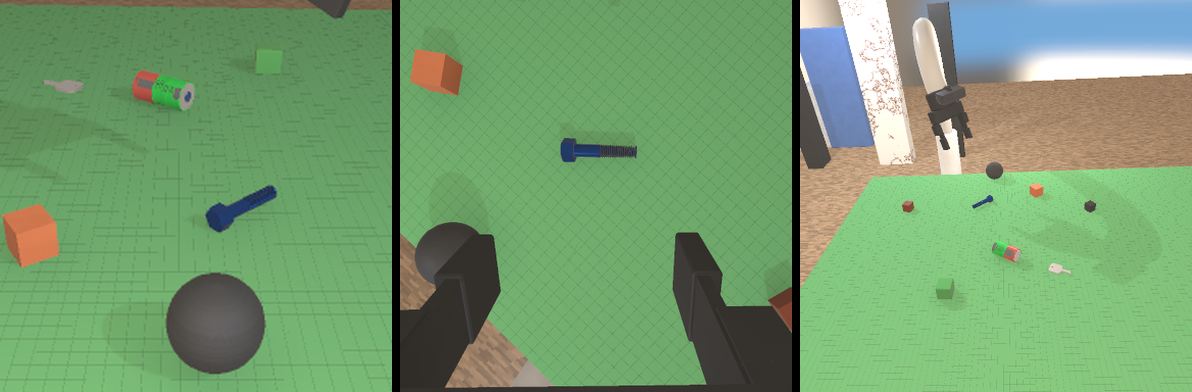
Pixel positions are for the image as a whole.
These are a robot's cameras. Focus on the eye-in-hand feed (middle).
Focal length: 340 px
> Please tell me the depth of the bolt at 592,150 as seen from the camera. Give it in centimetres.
29.8 cm
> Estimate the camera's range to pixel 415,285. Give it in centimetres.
125.5 cm
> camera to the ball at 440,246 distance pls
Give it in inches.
10.9 in
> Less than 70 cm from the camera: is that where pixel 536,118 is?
yes
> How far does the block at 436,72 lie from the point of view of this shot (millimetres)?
303 mm
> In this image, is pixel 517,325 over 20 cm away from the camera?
yes
